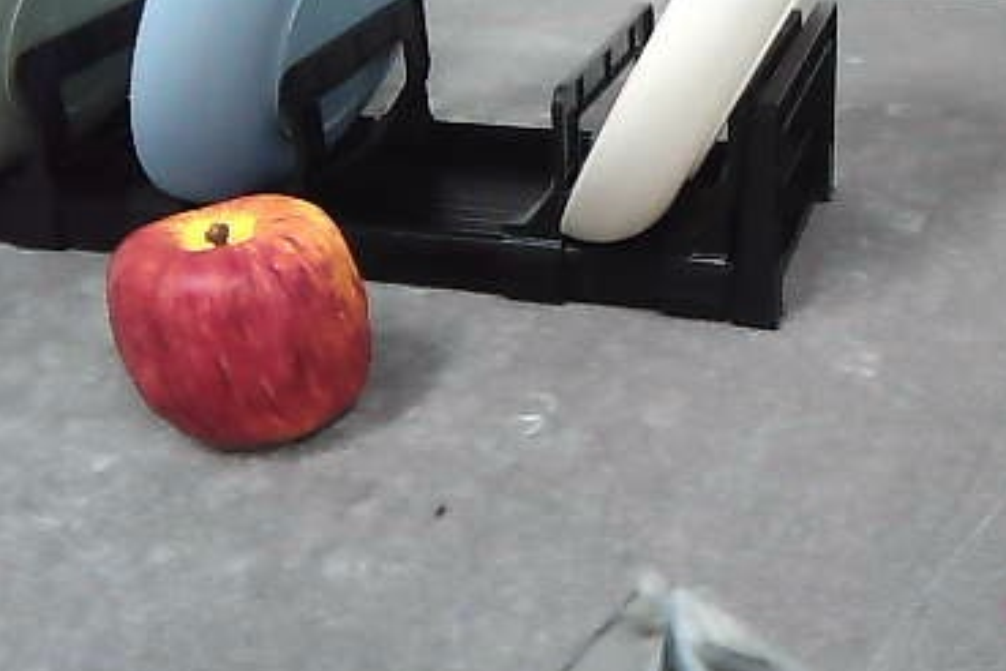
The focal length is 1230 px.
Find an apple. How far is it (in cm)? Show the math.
Location: (241, 304)
Edge pixels: (121, 355), (364, 295)
Span in pixels = sqrt((364 - 121)**2 + (355 - 295)**2) = 250 px
True span ~ 6.9 cm
Distance = focal length * true span / span in pixels = 1230 * 6.9 / 250 = 33.9 cm
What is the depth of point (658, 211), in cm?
41.2
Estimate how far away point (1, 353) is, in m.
0.422
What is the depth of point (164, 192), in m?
0.444
